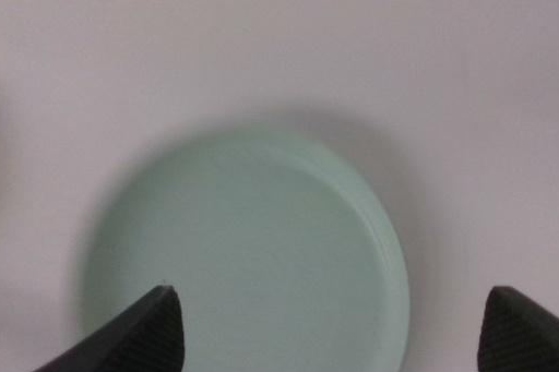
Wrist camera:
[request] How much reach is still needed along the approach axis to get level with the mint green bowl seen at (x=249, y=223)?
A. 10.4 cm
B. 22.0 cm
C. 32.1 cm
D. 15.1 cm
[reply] D
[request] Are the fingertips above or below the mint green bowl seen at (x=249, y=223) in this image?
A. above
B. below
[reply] B
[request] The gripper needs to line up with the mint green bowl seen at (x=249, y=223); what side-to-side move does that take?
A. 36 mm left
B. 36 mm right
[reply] A
